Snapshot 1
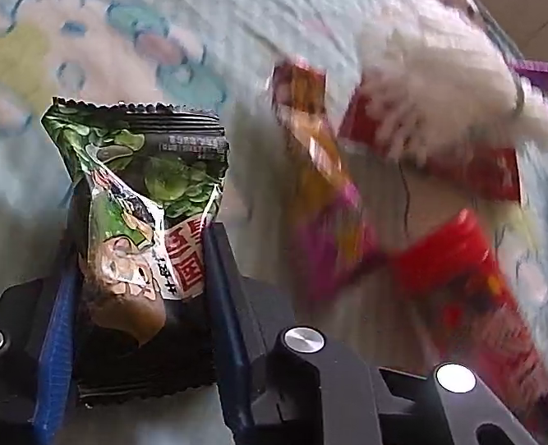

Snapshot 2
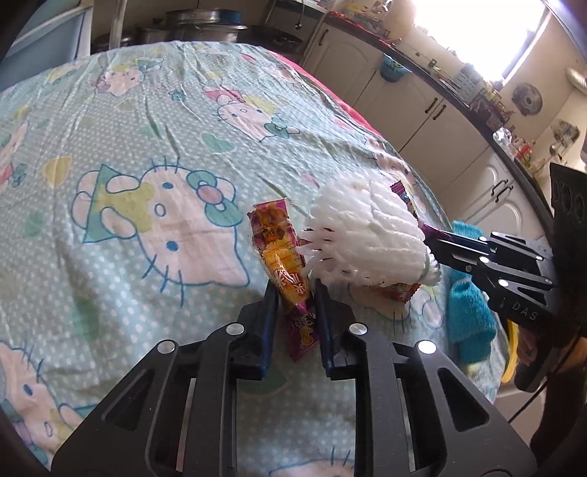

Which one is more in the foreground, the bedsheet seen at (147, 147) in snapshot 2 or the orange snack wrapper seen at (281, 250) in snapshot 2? The orange snack wrapper, I think.
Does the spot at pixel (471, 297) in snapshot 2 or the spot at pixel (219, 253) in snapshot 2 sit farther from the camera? The spot at pixel (471, 297) in snapshot 2 is further away.
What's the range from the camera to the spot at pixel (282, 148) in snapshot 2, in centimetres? Roughly 19.8cm from the viewpoint.
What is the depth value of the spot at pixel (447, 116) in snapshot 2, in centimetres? The spot at pixel (447, 116) in snapshot 2 sits about 96.1cm away.
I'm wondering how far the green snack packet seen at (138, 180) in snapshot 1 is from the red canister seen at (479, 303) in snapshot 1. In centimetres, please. ~11.4cm
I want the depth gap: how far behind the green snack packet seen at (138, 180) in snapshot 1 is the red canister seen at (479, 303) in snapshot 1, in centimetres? The red canister seen at (479, 303) in snapshot 1 sits 3.7cm further back.
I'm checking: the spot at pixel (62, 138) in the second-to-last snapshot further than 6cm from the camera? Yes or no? yes
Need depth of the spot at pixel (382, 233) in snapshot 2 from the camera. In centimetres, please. About 10.2cm from the camera.
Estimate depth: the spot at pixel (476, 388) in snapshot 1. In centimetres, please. Estimated at 7.8cm.
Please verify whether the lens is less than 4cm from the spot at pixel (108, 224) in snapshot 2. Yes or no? no
